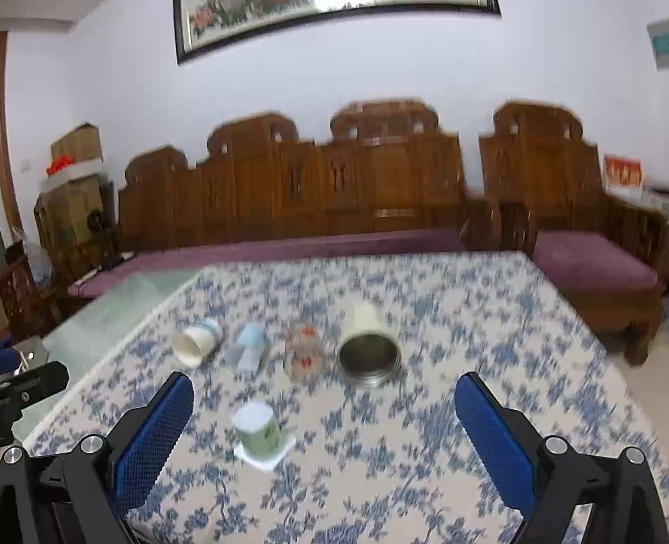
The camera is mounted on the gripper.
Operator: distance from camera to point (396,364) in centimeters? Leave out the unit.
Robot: 44
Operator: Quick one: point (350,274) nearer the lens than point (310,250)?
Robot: yes
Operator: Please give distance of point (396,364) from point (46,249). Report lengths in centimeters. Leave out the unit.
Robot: 214
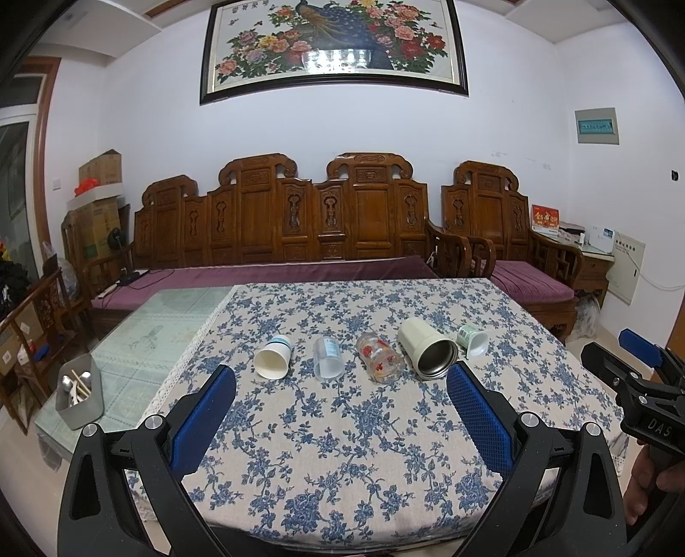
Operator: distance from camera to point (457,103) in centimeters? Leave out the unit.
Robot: 130
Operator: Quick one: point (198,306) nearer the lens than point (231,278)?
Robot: yes
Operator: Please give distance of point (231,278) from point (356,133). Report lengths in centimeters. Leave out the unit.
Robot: 113
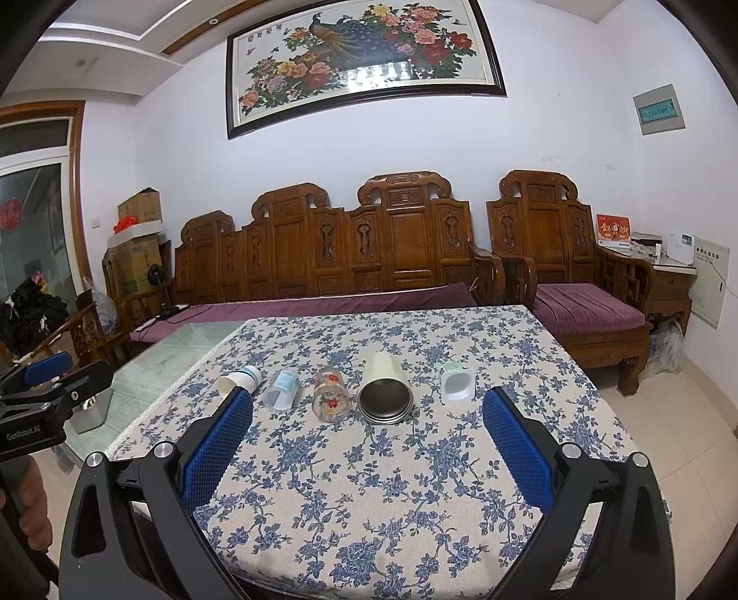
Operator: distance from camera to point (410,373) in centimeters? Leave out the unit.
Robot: 59
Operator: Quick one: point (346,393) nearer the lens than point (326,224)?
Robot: yes
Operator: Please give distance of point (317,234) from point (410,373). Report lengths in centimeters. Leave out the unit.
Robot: 124
